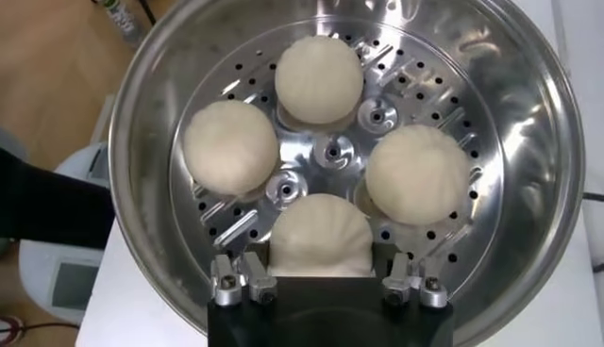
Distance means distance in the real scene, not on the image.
The estimated distance from point [158, 136] to point [337, 125] is 14.8 cm.
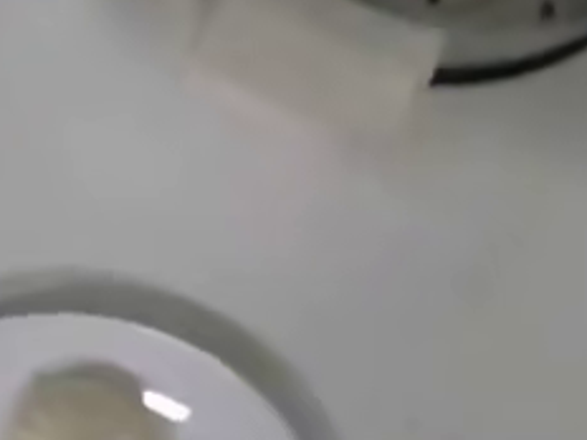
The estimated distance from point [228, 261] to point [49, 231] is 10.3 cm.
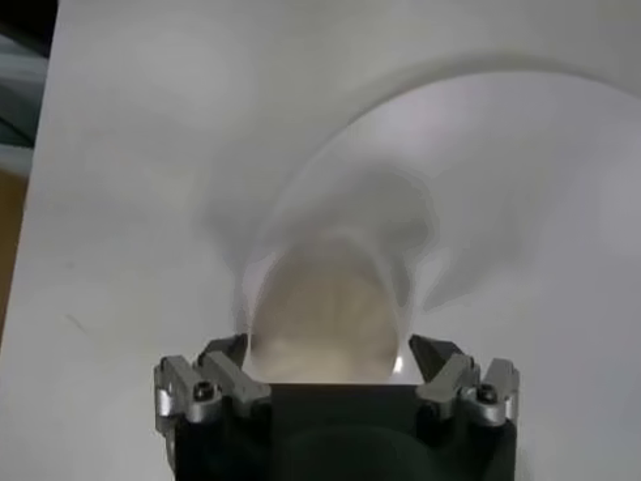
The estimated distance from point [375, 411] to point [542, 49] is 24.1 cm.
